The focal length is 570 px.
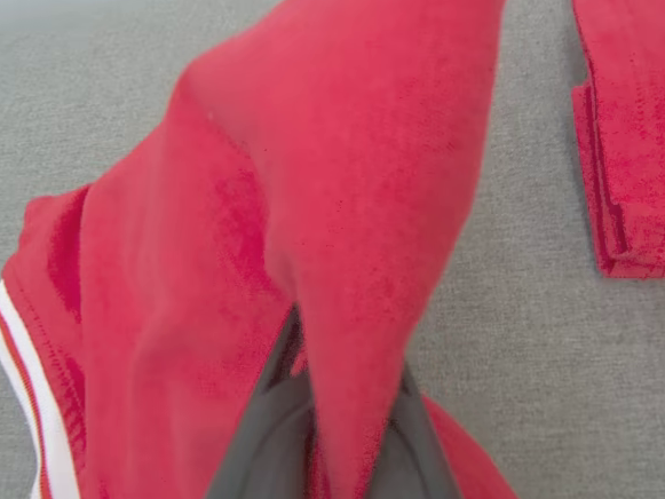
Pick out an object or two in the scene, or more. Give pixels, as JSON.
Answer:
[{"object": "red white-trimmed garment", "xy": [355, 153]}]

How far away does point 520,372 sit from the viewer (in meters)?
0.194

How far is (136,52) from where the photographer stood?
320mm

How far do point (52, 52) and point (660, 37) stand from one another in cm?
32.5

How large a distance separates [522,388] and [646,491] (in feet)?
0.151

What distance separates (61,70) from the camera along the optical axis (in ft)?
1.076

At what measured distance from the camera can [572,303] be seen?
0.652 feet

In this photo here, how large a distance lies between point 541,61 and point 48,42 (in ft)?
0.951

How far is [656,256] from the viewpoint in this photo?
170 mm

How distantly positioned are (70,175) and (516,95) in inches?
8.62

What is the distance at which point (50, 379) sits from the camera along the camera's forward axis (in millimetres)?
202

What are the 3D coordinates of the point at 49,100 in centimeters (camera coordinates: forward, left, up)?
(31.7, 16.0, 8.5)

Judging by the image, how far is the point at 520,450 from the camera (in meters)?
0.184

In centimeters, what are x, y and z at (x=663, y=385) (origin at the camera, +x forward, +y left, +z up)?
(18.3, -10.8, -4.4)

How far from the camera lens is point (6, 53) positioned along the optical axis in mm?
347
